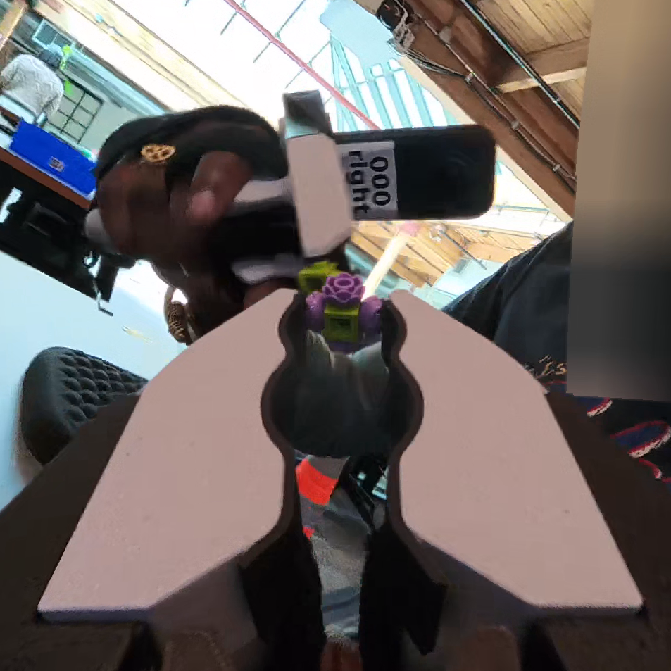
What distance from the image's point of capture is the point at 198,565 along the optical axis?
67 millimetres

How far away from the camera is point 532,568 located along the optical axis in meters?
0.066

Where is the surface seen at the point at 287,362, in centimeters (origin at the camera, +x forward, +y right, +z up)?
(10.1, -0.8, -0.5)

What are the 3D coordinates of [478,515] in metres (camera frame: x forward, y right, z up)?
(0.072, 0.018, -0.023)

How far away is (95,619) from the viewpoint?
0.062 meters

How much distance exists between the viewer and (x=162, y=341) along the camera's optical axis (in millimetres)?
721

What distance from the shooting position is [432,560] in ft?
0.222

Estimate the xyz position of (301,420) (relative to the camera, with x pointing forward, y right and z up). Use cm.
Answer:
(42.8, -2.5, -6.6)

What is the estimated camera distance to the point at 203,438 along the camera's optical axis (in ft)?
0.281

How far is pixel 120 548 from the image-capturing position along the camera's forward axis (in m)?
0.069

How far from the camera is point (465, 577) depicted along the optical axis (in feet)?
0.215

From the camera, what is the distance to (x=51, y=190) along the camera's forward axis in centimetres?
167.4
